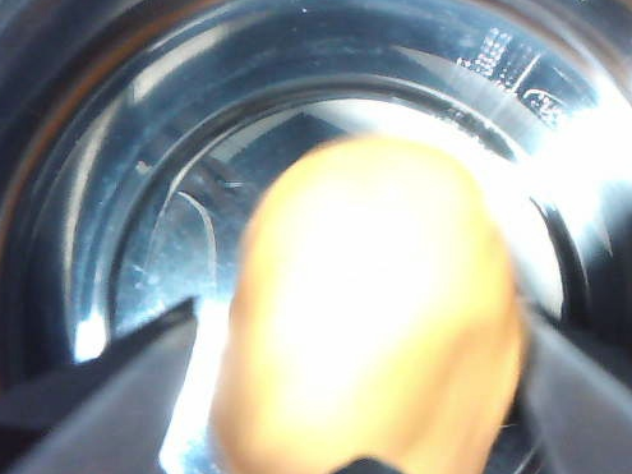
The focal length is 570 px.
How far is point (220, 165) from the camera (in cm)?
17.0
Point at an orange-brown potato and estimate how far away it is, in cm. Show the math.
Location: (373, 303)
Endpoints: (355, 461), (405, 141)
Span in the image = √((405 - 355)² + (461 - 141)²) = 324 px
Actual span ≈ 5.7 cm
Distance = focal length · actual span / span in the image = 570 · 5.7 / 324 = 10.0 cm
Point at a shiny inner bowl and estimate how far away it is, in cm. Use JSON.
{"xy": [65, 97], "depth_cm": 14.1}
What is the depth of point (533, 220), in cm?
16.7
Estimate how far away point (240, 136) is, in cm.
16.9
